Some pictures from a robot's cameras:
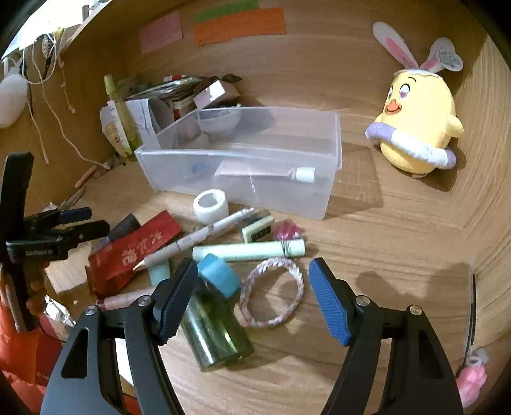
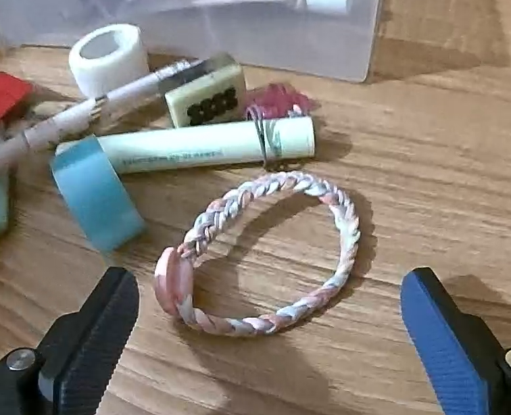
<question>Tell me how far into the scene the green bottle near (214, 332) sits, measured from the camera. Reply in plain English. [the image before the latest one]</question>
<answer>I'd say 4.2 inches.</answer>
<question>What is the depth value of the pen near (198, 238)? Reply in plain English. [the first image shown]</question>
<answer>Depth: 7.5 inches.</answer>
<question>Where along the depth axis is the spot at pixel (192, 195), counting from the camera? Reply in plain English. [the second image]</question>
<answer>Somewhere near 6.2 inches.</answer>
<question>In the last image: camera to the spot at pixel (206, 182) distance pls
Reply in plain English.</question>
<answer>It's about 6.4 inches away.</answer>
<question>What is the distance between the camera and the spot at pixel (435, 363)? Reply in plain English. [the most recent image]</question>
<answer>Estimated at 3.4 inches.</answer>
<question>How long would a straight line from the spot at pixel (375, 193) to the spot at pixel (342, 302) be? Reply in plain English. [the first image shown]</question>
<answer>Somewhere around 8.3 inches.</answer>
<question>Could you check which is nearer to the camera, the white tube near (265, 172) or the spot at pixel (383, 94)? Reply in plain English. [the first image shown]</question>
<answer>That's the white tube near (265, 172).</answer>
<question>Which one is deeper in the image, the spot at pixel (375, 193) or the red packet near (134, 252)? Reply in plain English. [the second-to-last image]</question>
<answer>The spot at pixel (375, 193) is further.</answer>
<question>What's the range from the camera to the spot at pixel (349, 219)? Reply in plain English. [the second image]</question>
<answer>Looks like 5.5 inches.</answer>
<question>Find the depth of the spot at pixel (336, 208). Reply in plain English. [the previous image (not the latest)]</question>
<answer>About 8.6 inches from the camera.</answer>
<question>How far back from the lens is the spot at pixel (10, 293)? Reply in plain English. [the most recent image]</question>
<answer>That's 5.5 inches.</answer>
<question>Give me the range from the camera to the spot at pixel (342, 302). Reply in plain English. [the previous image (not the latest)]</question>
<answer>Maybe 2.8 inches.</answer>
